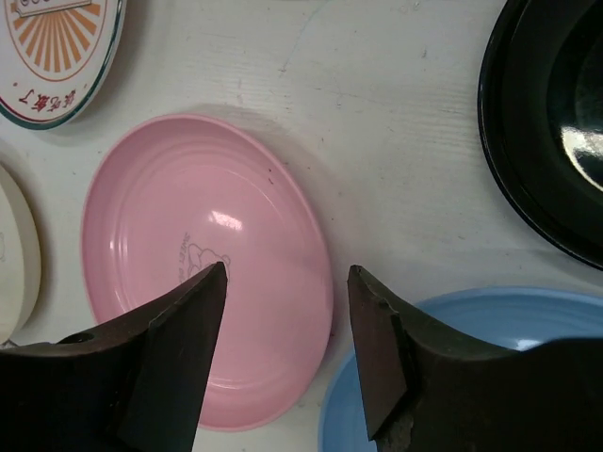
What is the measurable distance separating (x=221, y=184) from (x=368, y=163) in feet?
0.321

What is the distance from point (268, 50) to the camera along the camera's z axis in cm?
21.1

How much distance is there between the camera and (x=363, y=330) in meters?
0.116

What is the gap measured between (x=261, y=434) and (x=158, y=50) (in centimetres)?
27.2

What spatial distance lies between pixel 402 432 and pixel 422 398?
17 mm

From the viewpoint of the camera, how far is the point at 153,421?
0.077m

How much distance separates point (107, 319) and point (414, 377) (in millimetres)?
278

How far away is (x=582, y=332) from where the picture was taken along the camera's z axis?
0.513 ft

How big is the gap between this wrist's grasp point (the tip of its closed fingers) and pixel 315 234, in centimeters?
6.7

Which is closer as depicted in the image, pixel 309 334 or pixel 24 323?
pixel 309 334

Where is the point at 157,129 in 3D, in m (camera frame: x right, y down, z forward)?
(-0.093, -0.066, 0.238)

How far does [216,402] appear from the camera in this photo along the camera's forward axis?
26.4cm

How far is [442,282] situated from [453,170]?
0.056 meters

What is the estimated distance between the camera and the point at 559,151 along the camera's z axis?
0.480 ft

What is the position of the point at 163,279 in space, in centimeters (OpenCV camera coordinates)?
(-10.4, 3.6, 27.6)

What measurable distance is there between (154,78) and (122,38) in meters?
0.043

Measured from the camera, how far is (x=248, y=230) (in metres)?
0.235

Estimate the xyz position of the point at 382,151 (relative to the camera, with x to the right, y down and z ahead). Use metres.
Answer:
(0.041, -0.042, 0.191)

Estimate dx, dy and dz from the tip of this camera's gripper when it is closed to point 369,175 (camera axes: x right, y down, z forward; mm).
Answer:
(42, -46, 46)

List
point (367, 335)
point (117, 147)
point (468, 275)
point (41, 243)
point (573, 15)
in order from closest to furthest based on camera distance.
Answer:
point (367, 335), point (573, 15), point (468, 275), point (117, 147), point (41, 243)

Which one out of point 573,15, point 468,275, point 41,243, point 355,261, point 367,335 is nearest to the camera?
point 367,335

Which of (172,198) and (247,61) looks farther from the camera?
(172,198)

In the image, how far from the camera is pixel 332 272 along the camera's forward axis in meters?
0.213

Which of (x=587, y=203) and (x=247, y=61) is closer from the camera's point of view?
(x=587, y=203)

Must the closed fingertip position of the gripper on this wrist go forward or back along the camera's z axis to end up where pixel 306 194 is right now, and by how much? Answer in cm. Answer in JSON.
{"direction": "forward", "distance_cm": 6.4}

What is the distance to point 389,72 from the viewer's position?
18.3cm

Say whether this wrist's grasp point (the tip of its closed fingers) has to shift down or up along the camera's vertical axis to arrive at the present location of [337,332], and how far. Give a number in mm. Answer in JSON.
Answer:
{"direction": "down", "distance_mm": 43}
